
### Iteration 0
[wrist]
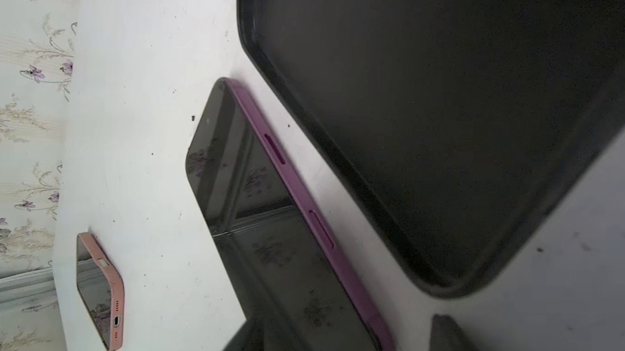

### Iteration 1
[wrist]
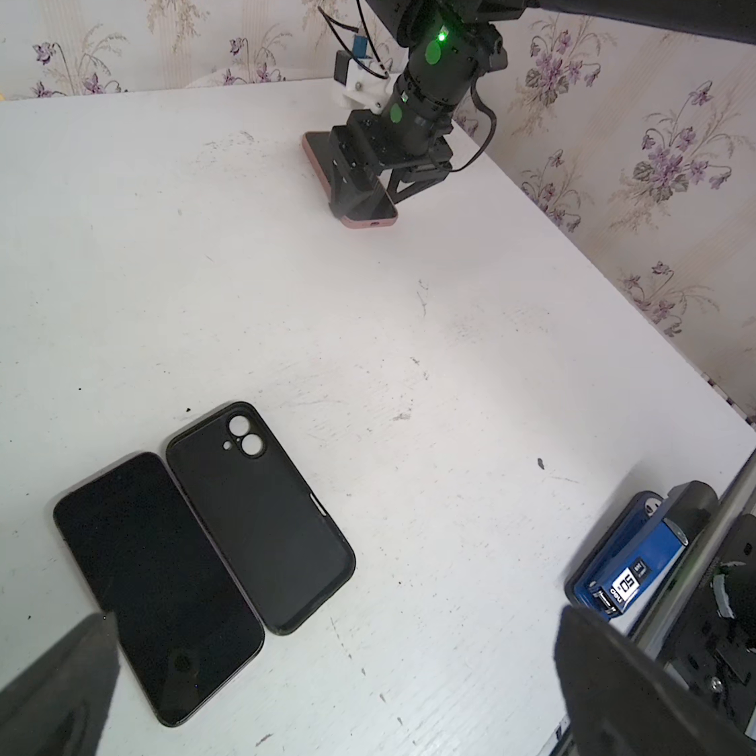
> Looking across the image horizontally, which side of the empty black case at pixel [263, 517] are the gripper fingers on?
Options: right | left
right
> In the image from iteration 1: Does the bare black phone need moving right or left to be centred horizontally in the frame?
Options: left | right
right
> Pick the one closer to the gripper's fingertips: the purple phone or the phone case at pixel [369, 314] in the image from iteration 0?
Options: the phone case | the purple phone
the phone case
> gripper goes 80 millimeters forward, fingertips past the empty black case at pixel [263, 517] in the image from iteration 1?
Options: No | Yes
No
